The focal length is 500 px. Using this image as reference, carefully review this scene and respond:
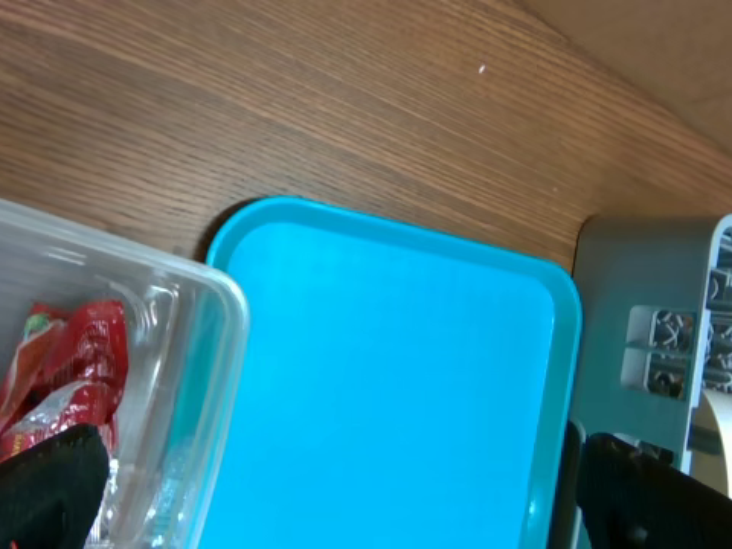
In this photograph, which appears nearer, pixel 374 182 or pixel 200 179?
pixel 200 179

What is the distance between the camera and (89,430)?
0.09m

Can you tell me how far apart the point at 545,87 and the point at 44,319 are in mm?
386

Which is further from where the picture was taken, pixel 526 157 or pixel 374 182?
pixel 526 157

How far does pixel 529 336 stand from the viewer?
0.40 meters

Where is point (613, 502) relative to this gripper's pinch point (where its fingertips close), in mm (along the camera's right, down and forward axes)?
(48, 5, -9)

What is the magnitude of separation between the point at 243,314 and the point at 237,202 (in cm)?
12.4

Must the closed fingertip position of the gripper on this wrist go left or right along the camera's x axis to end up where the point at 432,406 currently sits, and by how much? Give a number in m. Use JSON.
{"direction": "right", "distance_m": 0.053}

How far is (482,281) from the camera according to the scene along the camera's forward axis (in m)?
0.38

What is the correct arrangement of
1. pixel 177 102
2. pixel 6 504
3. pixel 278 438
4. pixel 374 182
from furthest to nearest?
pixel 374 182
pixel 278 438
pixel 177 102
pixel 6 504

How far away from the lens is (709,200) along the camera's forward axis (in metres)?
0.51

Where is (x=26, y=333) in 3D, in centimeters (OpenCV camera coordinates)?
(-15.8, 2.7, 22.2)

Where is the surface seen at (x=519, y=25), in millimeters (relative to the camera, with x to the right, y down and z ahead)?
(119, -194, 390)

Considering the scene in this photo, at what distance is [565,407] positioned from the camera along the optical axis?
0.40 metres

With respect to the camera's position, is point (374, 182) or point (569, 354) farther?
point (569, 354)

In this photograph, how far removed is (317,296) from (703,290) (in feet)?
0.85

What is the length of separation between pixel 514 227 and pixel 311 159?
175 mm

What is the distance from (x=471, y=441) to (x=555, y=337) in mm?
111

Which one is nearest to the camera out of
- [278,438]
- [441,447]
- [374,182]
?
[278,438]

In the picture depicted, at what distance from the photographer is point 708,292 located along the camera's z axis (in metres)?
0.34

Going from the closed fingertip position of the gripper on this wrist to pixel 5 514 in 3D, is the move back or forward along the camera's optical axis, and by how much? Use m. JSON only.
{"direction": "back", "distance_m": 0.029}

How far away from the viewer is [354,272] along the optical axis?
32.7 centimetres

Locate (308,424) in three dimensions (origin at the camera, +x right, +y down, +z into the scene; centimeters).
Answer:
(-3.7, 9.6, 31.4)

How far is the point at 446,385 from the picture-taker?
1.195 feet

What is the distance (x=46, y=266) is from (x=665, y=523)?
0.870 ft

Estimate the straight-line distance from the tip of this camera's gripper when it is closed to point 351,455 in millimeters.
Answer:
250

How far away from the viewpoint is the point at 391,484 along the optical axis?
344mm
